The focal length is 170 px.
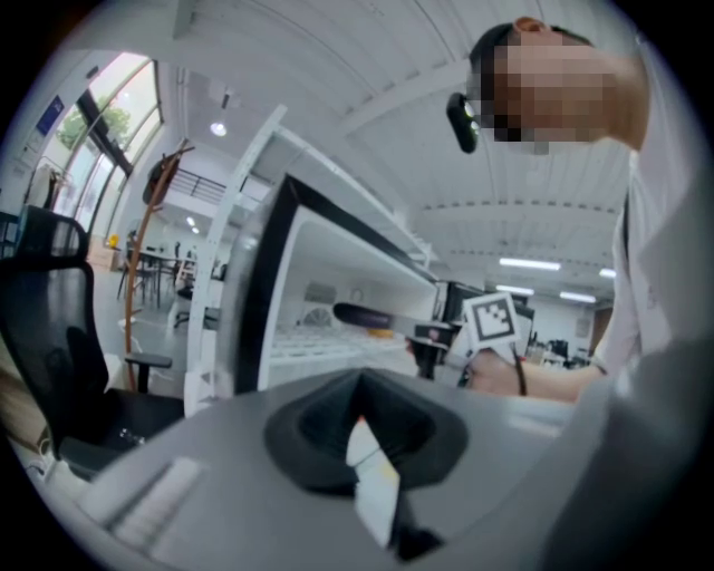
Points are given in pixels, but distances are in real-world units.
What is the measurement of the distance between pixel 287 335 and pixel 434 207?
3026 mm

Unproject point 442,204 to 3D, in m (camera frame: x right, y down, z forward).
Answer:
(1.360, -1.311, 2.412)

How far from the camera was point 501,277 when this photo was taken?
4403 millimetres

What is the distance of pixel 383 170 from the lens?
190.8cm

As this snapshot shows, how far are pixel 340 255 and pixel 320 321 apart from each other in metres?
0.213

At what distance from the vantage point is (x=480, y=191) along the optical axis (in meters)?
1.815

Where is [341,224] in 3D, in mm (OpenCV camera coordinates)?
(-17, -62, 167)

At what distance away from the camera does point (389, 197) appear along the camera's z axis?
2215 millimetres

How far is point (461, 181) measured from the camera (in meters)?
1.787

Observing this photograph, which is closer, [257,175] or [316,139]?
[257,175]

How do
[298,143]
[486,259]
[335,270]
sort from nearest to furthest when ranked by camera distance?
[335,270] < [298,143] < [486,259]

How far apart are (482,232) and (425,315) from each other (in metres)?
3.396

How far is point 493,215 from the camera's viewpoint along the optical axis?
205.7cm

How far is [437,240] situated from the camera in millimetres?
3671

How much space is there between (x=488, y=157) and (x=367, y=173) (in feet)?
4.591

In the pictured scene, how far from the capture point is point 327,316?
0.420m

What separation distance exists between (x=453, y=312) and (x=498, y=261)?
15.891 feet

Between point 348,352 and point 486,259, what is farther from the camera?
point 486,259

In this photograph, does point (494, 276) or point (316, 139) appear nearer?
point (316, 139)

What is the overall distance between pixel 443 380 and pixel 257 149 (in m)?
0.966

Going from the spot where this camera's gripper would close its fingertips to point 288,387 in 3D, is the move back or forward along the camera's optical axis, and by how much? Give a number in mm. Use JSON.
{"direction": "back", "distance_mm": 35}

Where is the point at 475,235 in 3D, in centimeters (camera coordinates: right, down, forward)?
(237.3, -99.9, 292.9)

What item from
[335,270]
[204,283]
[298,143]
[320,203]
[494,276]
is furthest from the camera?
[494,276]

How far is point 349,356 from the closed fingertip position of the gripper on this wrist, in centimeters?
15.1

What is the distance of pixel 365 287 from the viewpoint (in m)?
0.514

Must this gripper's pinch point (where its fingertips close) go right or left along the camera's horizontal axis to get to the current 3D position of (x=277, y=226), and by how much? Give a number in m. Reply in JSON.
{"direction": "left", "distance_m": 0.073}

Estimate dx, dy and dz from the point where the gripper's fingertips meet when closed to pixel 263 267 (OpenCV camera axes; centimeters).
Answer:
(-8.2, -6.7, 1.1)
